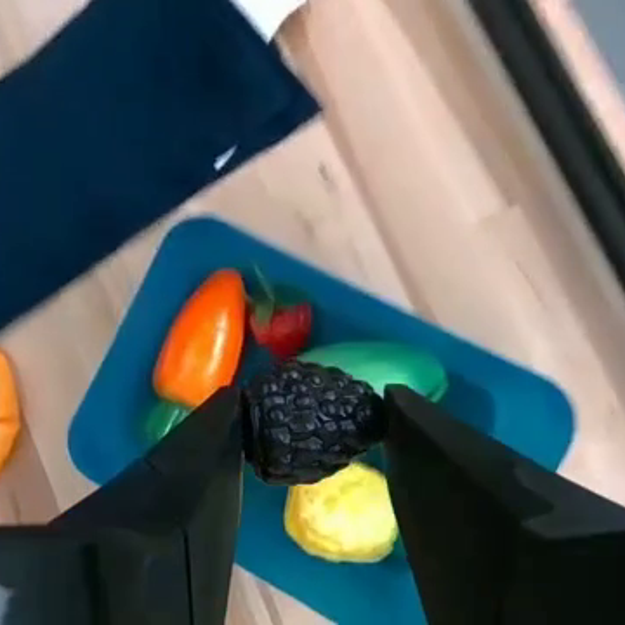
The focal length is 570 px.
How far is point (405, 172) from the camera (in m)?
0.300
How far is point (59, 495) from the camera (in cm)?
31.3
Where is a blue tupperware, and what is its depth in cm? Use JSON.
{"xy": [500, 396], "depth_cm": 27.2}
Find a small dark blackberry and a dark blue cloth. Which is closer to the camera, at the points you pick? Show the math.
Small dark blackberry: pixel (311, 419), depth ≈ 9.8 cm
Dark blue cloth: pixel (84, 146), depth ≈ 31.6 cm
Depths: 9.8 < 31.6
Closer to the camera: small dark blackberry
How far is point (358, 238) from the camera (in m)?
0.301
